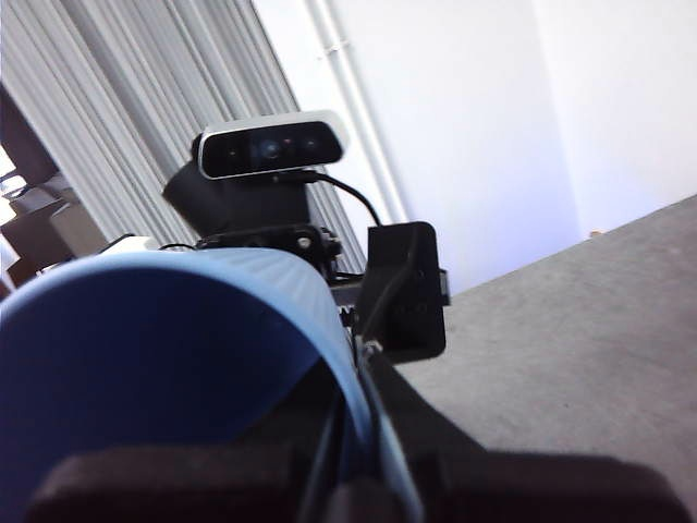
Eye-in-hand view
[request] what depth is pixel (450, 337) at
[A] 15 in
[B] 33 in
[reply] B
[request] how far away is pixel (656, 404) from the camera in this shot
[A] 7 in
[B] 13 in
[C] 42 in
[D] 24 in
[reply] D
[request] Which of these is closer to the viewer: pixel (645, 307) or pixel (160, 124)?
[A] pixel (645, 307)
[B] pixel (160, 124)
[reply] A
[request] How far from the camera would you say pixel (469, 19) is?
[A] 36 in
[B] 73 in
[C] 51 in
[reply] C
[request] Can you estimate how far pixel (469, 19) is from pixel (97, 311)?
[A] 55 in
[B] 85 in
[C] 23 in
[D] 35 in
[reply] A
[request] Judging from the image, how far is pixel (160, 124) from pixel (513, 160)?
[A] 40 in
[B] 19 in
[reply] A
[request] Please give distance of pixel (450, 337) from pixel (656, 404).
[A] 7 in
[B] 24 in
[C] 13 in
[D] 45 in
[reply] C
